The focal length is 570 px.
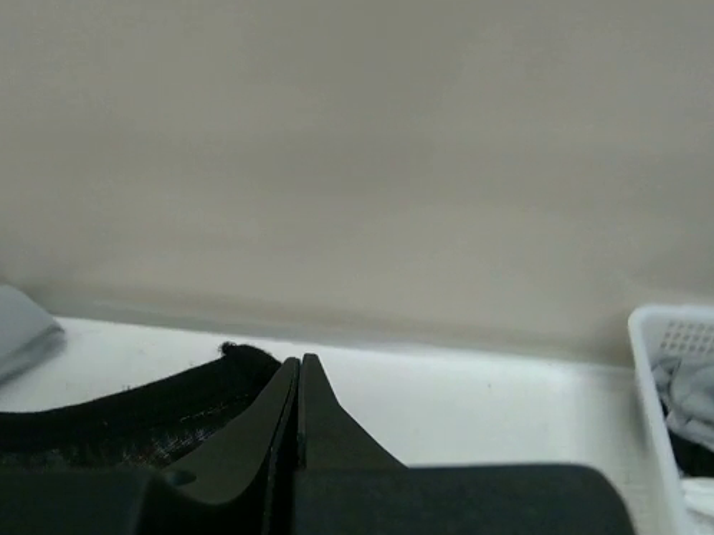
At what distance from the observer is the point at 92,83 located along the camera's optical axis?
1.875 feet

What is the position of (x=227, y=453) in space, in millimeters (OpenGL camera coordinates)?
(-20, -28, -83)

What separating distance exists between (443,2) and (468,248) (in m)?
0.265

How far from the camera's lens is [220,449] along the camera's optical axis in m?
0.085

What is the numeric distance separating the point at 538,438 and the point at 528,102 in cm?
36.7

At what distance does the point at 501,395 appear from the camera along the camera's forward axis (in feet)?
2.255

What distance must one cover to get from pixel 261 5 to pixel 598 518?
1.735 feet

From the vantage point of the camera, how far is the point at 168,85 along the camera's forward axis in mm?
559

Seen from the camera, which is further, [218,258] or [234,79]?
[218,258]

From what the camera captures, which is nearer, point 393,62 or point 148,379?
point 393,62

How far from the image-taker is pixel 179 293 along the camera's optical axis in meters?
0.778

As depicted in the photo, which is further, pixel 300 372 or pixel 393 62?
pixel 393 62

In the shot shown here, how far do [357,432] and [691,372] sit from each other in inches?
25.57

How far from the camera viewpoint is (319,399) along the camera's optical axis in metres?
0.111

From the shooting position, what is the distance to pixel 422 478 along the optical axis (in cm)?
3.3

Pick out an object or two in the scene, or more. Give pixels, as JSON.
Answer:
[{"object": "black fabric", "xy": [76, 422]}]

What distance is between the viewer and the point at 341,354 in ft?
2.406

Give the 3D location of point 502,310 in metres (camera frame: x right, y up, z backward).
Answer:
(0.177, -0.053, -0.700)
